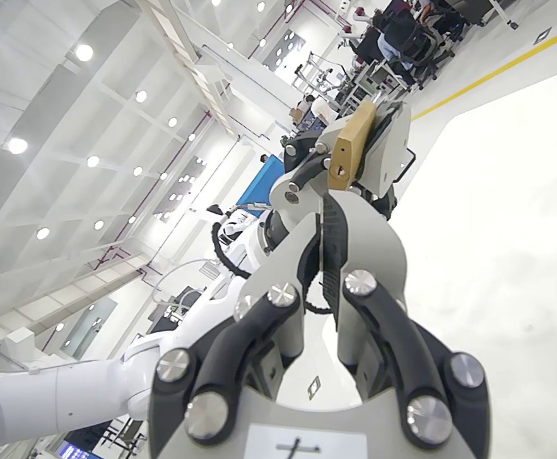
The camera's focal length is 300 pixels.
Along the viewing direction, how far away is the thin flat key located at (322, 238) in m? A rough figure will do. Answer in JSON. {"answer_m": 0.1}
Order the brass padlock located at (349, 149) and point (258, 29) by distance to the camera: which is closest? Answer in JSON. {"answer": "brass padlock located at (349, 149)"}
Work out how far point (125, 263) is from the camera's viewpoint. I need it in m. A rough figure will do. Answer in JSON. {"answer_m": 7.1}
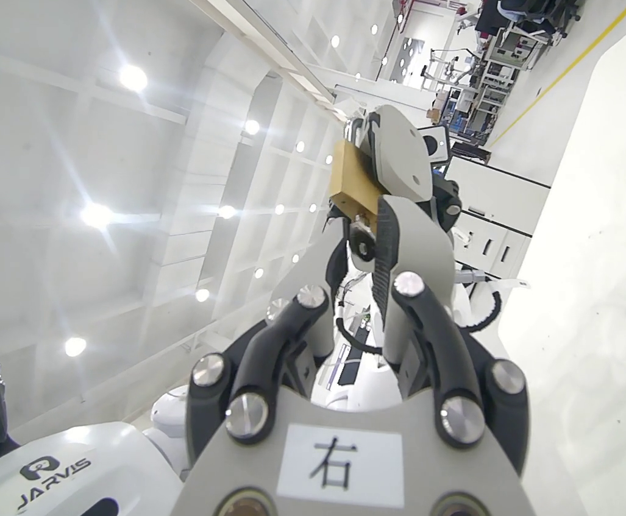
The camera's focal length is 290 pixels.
Along the viewing direction, how far away is point (392, 47) in m? A rough figure will do. Answer in JSON. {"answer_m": 5.9}
Order point (222, 358) and the brass lock located at (350, 179) by distance to the camera: which is closest? Answer in JSON. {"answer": "point (222, 358)"}
Work out how far point (150, 210) is from the camera's viewpoint. I need it in m. A rough figure will do. Answer in JSON. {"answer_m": 4.2}
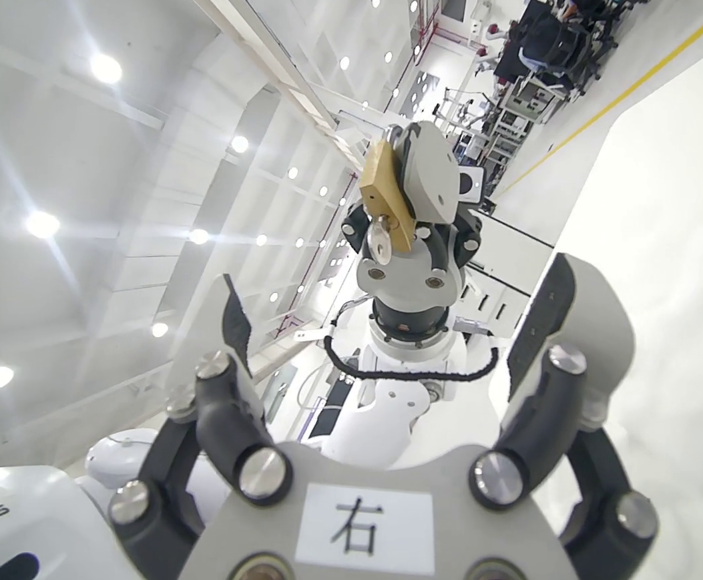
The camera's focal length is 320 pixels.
Along the viewing direction, how far away is point (346, 263) in m? A rough figure will do. Answer in JSON. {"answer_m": 7.2}
Order point (185, 191) and point (332, 205) by distance to the camera: which is closest? Answer in JSON. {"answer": "point (185, 191)"}
Work out how far point (481, 153) is from the camera's viewpoint. I need it in m. A rough figure will do. Answer in JSON. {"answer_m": 5.6}
